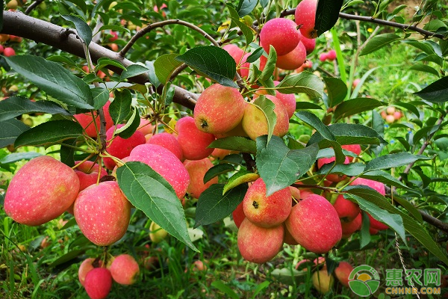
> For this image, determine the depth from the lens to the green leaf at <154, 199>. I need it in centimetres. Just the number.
38.7
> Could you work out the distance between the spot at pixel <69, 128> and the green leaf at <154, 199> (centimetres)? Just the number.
9.3
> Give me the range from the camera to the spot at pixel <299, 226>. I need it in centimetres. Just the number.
47.3
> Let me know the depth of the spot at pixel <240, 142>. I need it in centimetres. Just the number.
47.3
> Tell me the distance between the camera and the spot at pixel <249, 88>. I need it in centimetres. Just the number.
48.6
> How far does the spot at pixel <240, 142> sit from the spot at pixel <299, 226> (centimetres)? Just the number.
8.8
